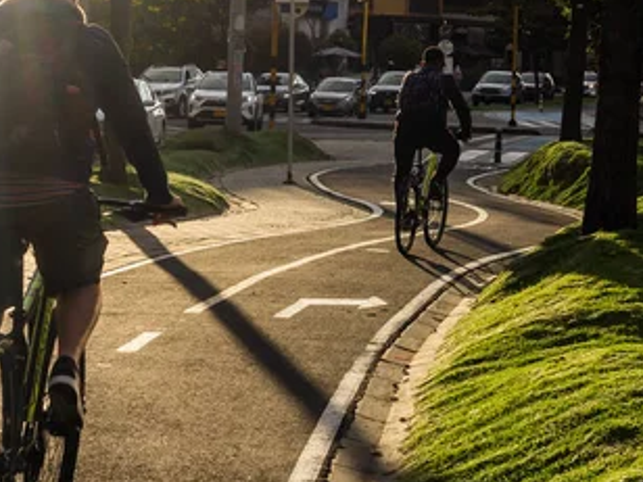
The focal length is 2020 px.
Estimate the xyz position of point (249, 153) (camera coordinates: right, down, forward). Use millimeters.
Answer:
(-1316, -1602, 36815)

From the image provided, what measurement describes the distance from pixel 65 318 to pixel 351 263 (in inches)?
453

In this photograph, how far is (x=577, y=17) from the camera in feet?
114

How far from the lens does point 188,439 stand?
886cm

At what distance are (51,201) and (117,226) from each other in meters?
15.3

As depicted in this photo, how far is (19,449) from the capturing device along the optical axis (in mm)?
6122

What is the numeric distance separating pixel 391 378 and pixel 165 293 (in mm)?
4014

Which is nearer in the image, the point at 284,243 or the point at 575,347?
the point at 575,347

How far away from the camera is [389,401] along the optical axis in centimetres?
1046

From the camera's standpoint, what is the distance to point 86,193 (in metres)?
6.31

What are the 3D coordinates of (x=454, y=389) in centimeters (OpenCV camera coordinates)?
(65, 73, 998)

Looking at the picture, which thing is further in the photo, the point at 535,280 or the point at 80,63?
the point at 535,280

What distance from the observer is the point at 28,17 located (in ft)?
20.3

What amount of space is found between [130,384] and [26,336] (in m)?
3.90

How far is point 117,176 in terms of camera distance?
23.2m

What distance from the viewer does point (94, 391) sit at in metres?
10.1

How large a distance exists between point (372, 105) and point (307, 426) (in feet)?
207

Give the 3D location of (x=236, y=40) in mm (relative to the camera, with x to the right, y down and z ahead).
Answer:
(-1501, -3556, 35684)

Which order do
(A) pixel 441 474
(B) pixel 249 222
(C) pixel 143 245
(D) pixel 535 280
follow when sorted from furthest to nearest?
(B) pixel 249 222 > (C) pixel 143 245 > (D) pixel 535 280 > (A) pixel 441 474

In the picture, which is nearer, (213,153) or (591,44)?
(213,153)

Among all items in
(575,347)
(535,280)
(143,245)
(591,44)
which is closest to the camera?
(575,347)

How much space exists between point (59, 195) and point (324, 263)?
11.7 meters

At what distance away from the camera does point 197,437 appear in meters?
8.92
